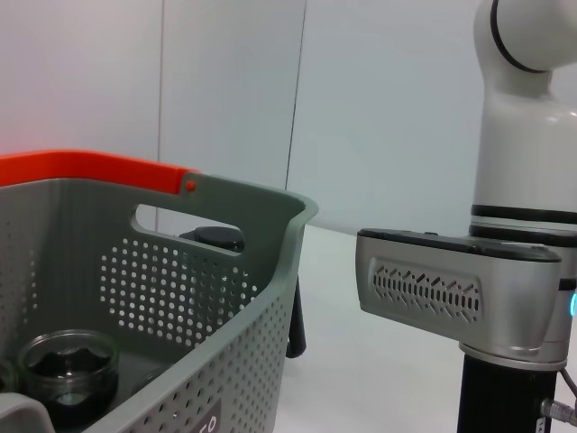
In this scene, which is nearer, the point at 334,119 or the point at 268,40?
the point at 268,40

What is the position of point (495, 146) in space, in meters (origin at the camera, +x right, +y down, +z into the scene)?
(0.122, -0.042, 0.317)

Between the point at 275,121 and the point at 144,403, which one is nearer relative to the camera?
the point at 144,403

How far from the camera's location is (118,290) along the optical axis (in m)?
0.502

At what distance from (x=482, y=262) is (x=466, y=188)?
62.6cm

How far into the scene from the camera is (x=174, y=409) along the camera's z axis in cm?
25.2

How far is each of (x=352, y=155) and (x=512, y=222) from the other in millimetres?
636

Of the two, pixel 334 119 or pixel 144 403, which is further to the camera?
pixel 334 119

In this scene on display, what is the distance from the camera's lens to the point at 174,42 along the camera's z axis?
61.6cm

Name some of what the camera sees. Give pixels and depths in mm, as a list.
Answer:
- teacup (68, 370): 457 mm

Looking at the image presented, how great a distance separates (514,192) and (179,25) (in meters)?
0.442

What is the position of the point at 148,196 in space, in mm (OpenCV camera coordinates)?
(-116, -21, 474)

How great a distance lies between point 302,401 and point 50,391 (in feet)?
0.678

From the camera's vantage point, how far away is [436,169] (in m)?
0.879

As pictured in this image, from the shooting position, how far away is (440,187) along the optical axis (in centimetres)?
88.3

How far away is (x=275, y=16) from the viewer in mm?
820

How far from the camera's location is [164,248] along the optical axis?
0.482m

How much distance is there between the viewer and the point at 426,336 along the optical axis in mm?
626
